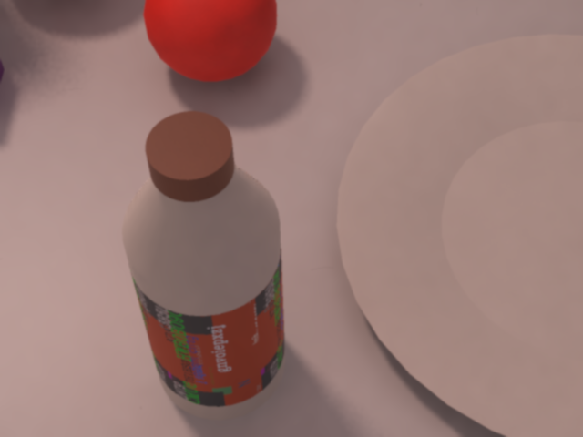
[request] Does the spot at x=408, y=254 appear closer to the camera than the bottle at x=207, y=270 in this picture? (yes/no)
[reply] No
[request] i need the depth for the spot at x=175, y=383
(Unit: mm) No need to be exact. Use a full sentence.
[reply] As far as I can tell, the spot at x=175, y=383 is 464 mm from the camera.
[request] What's the length of the vector from the spot at x=496, y=421 to the bottle at x=207, y=270 in mm? No need to be exact. Use a full sentence.
[reply] In the real scene, the spot at x=496, y=421 and the bottle at x=207, y=270 are separated by 162 mm, point to point.
[request] Which of the spot at x=451, y=158 and the spot at x=496, y=421 is the camera farther from? Use a full sentence.
[reply] Of the spot at x=451, y=158 and the spot at x=496, y=421, the camera is farther from the spot at x=451, y=158.
[request] Which is closer to where the photo was taken from, the spot at x=235, y=217 or the spot at x=34, y=38? Use a full sentence.
[reply] Of the two, the spot at x=235, y=217 and the spot at x=34, y=38, the one nearest the camera is the spot at x=235, y=217.
[request] From the camera, how far is the spot at x=407, y=203 in mm? No need to be exact. Use a full sentence.
[reply] Seen from the camera, the spot at x=407, y=203 lies at a depth of 538 mm.
